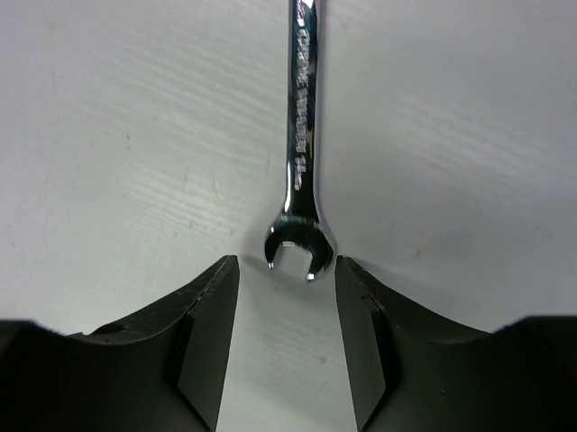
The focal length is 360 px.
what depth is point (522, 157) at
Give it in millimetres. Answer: ~126 mm
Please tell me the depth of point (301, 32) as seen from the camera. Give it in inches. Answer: ~4.9 in
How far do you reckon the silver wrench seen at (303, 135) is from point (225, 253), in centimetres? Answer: ~6.2 cm
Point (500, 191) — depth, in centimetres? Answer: ~13.0 cm
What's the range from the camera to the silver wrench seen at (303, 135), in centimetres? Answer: ~13.6 cm
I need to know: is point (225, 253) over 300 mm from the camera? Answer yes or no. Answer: no
